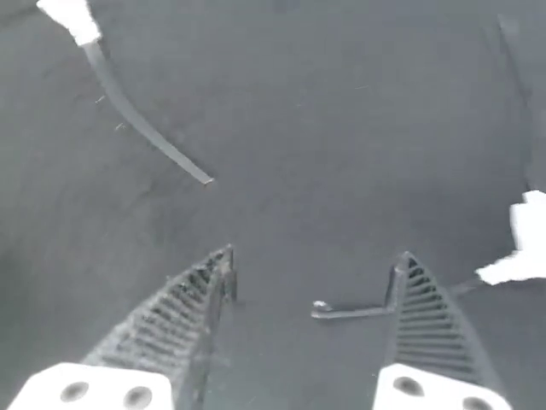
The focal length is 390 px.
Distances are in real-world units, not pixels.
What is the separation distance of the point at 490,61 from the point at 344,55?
10.7cm

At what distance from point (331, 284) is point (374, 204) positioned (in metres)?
0.066

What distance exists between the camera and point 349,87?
27.6cm

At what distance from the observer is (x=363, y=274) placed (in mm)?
283

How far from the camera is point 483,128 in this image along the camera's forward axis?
283mm

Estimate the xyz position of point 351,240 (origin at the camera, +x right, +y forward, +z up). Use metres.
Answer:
(0.060, 0.281, -0.030)

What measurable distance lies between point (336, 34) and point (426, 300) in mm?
225

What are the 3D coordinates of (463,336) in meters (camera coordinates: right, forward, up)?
(0.045, 0.089, -0.031)

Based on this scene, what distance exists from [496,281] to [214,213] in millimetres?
214

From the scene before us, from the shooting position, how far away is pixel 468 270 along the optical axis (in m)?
0.288

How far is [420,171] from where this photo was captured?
28.3cm

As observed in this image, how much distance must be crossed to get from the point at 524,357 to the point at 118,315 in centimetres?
30.2

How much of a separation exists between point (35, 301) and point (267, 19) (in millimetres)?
254

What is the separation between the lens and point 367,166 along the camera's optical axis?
0.280 metres

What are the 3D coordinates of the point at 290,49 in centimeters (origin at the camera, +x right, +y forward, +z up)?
(1.6, 27.3, 10.5)

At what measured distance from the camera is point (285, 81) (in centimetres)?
27.4

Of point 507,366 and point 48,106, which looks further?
point 507,366

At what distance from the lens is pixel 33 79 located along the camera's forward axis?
0.265 m

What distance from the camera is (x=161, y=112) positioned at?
0.270 m
